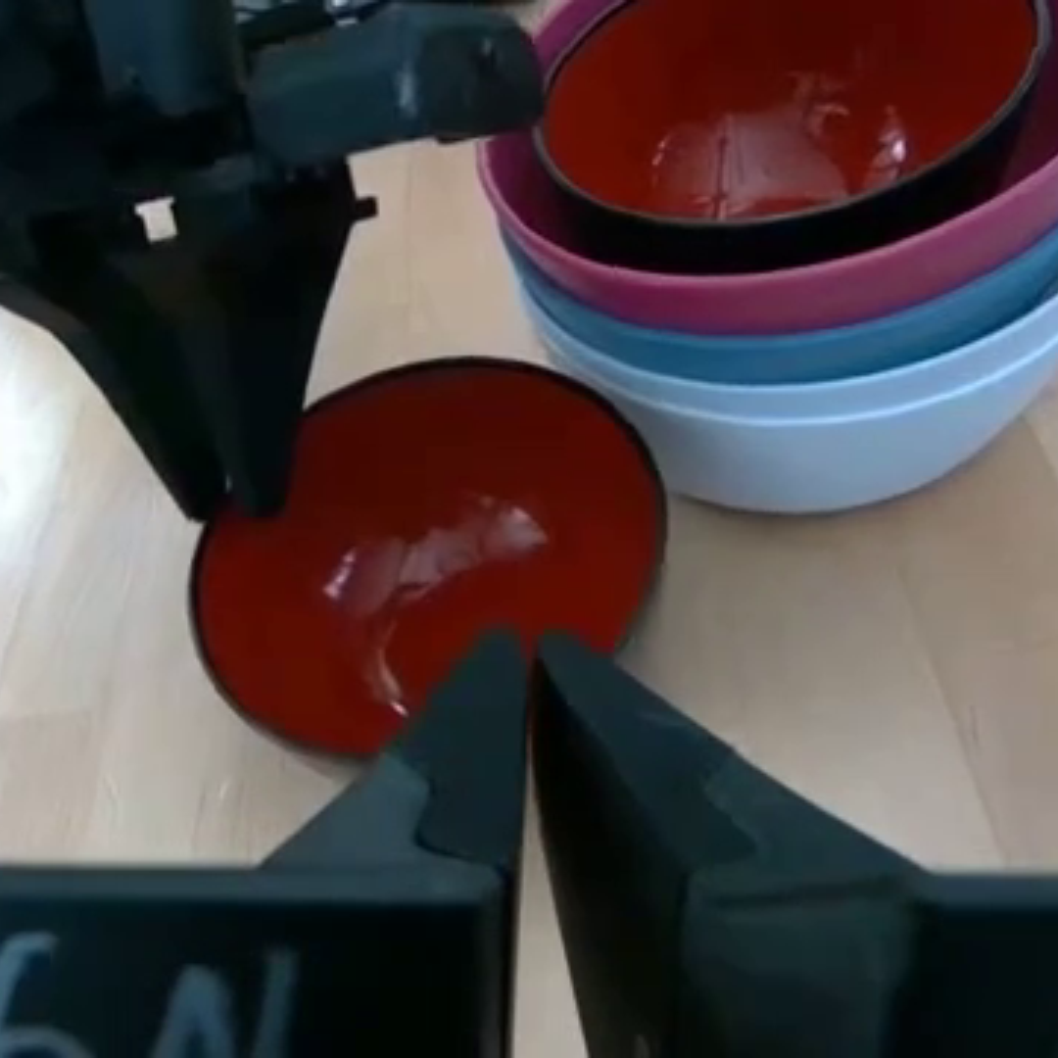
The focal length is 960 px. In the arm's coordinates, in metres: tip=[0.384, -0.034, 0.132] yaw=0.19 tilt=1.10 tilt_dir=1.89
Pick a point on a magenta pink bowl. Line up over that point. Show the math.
Magenta pink bowl: at (841, 292)
Going straight down, the gripper lands at: (629, 1015)
Error right in the picture ≈ 0.067 m
Error up in the picture ≈ 0.104 m
Picture right, in the arm's axes = (cos(yaw), sin(yaw)) = (cos(0.19), sin(0.19)) = (0.982, 0.189)
Picture up, in the arm's axes = (-sin(yaw), cos(yaw)) = (-0.189, 0.982)
Move = error right * picture right + error up * picture up = 0.067 * (0.982, 0.189) + 0.104 * (-0.189, 0.982) = (0.046, 0.115) m
Target = tip + move = (0.384, -0.034) + (0.046, 0.115) = (0.430, 0.081) m
Length of the move = sqrt(0.046^2 + 0.115^2) = 0.124 m
Lined up before the move (within 0.02 m)? 0.124 >= 0.02, so no
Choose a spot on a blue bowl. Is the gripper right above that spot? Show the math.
Blue bowl: at (853, 351)
Going straight down, the gripper lands at: (629, 1015)
Error right in the picture ≈ 0.071 m
Error up in the picture ≈ 0.104 m
Picture right, in the arm's axes = (cos(yaw), sin(yaw)) = (cos(0.19), sin(0.19)) = (0.982, 0.189)
Picture up, in the arm's axes = (-sin(yaw), cos(yaw)) = (-0.189, 0.982)
Move = error right * picture right + error up * picture up = 0.071 * (0.982, 0.189) + 0.104 * (-0.189, 0.982) = (0.050, 0.116) m
Target = tip + move = (0.384, -0.034) + (0.050, 0.116) = (0.434, 0.082) m
Length of the move = sqrt(0.050^2 + 0.116^2) = 0.126 m
Lined up (within 0.02 m)? 0.126 >= 0.02, so no
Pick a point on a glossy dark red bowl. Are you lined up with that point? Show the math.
Glossy dark red bowl: at (468, 524)
Going straight down, the gripper lands at: (629, 1015)
Error right in the picture ≈ -0.025 m
Error up in the picture ≈ 0.116 m
Picture right, in the arm's axes = (cos(yaw), sin(yaw)) = (cos(0.19), sin(0.19)) = (0.982, 0.189)
Picture up, in the arm's axes = (-sin(yaw), cos(yaw)) = (-0.189, 0.982)
Move = error right * picture right + error up * picture up = -0.025 * (0.982, 0.189) + 0.116 * (-0.189, 0.982) = (-0.046, 0.109) m
Target = tip + move = (0.384, -0.034) + (-0.046, 0.109) = (0.338, 0.075) m
Length of the move = sqrt((-0.046)^2 + 0.109^2) = 0.118 m
Lined up (within 0.02 m)? 0.118 >= 0.02, so no
